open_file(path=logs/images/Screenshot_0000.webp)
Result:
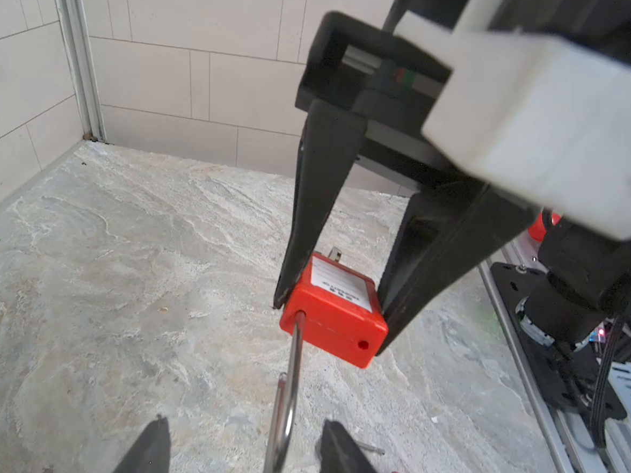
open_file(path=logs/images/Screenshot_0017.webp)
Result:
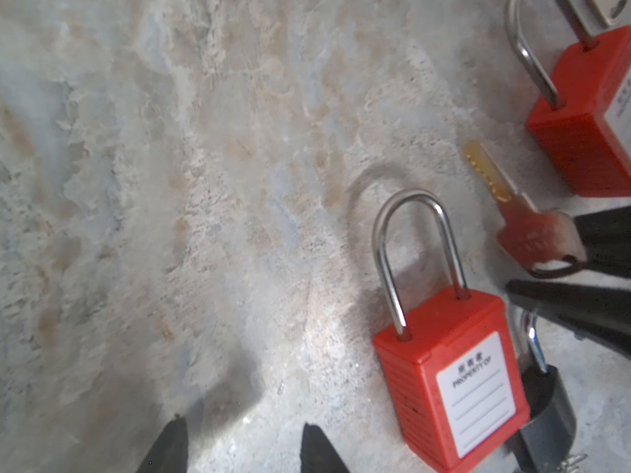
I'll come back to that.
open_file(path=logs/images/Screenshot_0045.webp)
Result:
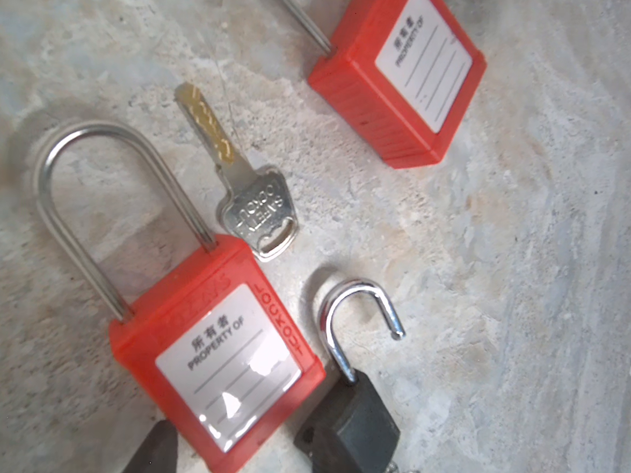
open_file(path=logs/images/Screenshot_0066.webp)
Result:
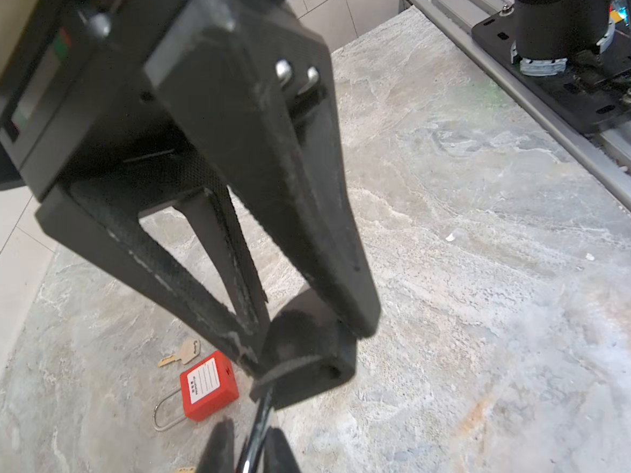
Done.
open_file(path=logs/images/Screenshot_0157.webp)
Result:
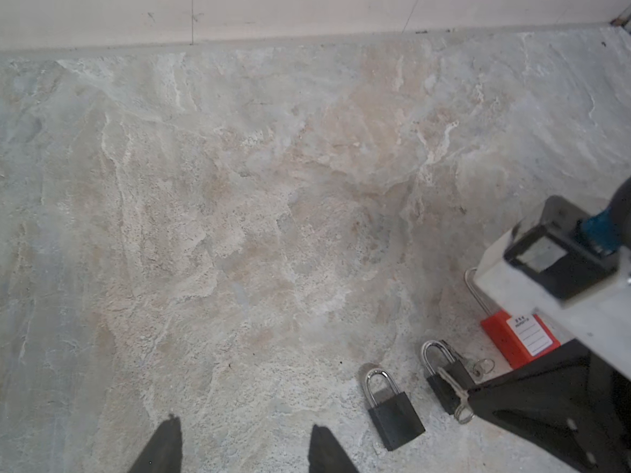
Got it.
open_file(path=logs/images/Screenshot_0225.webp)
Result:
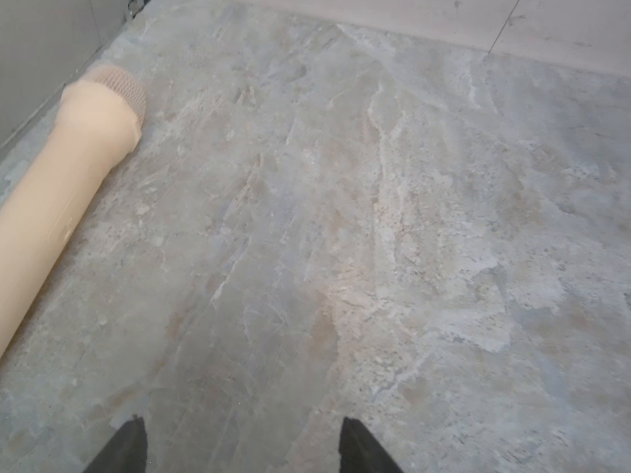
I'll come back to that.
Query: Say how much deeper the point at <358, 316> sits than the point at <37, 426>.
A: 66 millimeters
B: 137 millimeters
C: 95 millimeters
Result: A: 66 millimeters
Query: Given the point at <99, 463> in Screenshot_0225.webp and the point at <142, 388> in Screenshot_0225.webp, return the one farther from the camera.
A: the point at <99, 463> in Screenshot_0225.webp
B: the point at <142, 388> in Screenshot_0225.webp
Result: B: the point at <142, 388> in Screenshot_0225.webp
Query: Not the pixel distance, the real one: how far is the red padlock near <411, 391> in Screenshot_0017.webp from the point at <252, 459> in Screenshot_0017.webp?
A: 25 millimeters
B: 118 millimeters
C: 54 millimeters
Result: C: 54 millimeters
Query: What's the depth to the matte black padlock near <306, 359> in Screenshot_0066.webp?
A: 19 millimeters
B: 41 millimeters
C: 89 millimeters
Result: C: 89 millimeters
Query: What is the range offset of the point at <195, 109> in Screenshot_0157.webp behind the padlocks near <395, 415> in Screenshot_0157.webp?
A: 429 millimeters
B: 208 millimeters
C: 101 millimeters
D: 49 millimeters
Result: C: 101 millimeters
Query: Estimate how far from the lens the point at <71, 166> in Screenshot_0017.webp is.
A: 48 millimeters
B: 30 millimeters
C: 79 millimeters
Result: C: 79 millimeters
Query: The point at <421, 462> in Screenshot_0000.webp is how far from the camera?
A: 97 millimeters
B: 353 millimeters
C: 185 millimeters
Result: B: 353 millimeters
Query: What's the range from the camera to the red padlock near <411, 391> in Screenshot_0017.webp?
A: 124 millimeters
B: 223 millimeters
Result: A: 124 millimeters
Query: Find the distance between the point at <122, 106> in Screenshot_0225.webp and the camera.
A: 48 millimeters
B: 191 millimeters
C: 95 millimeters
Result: B: 191 millimeters
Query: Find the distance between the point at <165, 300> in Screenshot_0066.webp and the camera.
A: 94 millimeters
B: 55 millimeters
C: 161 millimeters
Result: A: 94 millimeters
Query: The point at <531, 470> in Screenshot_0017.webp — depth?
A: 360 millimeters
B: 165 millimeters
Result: B: 165 millimeters
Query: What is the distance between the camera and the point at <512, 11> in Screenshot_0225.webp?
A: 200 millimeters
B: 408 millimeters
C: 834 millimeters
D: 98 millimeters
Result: B: 408 millimeters
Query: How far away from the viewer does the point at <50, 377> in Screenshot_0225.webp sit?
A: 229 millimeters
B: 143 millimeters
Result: B: 143 millimeters
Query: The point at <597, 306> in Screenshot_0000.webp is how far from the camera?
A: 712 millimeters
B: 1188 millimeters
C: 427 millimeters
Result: C: 427 millimeters
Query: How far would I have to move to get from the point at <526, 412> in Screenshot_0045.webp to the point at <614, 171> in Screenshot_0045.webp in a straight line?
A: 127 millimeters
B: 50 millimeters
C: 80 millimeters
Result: A: 127 millimeters
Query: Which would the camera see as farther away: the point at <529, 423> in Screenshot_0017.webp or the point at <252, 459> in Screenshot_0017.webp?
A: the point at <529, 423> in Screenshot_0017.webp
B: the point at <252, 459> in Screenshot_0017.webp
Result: A: the point at <529, 423> in Screenshot_0017.webp
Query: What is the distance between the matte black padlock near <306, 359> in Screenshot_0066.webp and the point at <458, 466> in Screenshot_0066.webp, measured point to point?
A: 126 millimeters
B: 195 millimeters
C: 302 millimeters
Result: B: 195 millimeters
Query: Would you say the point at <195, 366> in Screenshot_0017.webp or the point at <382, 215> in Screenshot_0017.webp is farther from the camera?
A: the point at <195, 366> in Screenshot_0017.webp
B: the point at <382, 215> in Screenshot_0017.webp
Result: B: the point at <382, 215> in Screenshot_0017.webp
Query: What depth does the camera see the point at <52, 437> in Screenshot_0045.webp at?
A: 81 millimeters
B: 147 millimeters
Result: A: 81 millimeters
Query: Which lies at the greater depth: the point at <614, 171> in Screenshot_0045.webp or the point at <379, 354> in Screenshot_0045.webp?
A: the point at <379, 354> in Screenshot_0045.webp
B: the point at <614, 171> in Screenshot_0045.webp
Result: B: the point at <614, 171> in Screenshot_0045.webp
